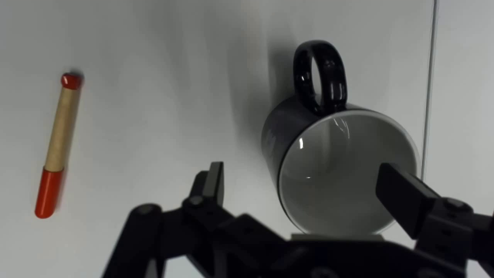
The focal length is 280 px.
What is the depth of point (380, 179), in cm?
16.0
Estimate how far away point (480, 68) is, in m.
0.26
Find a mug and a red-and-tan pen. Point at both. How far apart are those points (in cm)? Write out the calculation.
Mug: pixel (330, 140), depth ≈ 26.2 cm
Red-and-tan pen: pixel (52, 176), depth ≈ 25.1 cm
Difference across the image ≈ 25.2 cm
Depth difference = 26.2 - 25.1 = 1.1 cm
Straight-line distance = √(difference across the image² + depth difference²) = √(25.2² + 1.1²) = 25.2 cm
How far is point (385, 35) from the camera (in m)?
0.25
